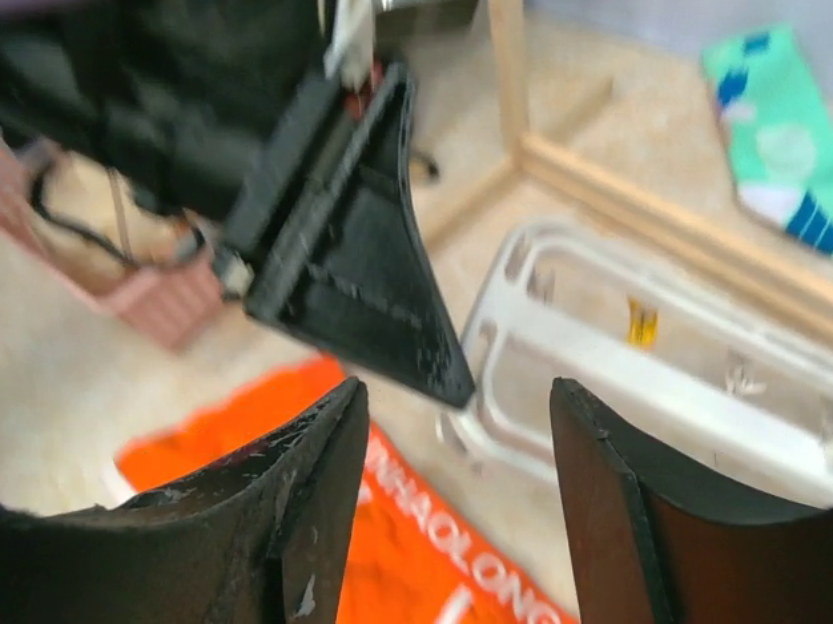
Compared with the pink basket at (164, 301), the white clothespin at (349, 59) sits to the right in the photo.
To get the orange cloth at (427, 576) to the position of the pink basket at (164, 301), move it in camera terms 8.3 inches to the left, 6.6 inches up and 3.6 inches forward.
Toward the white clothespin at (349, 59), the pink basket at (164, 301) must move in the image in this vertical direction: up.
the depth move for the pink basket at (164, 301) to reach the white clothespin at (349, 59), relative to the camera, is closer
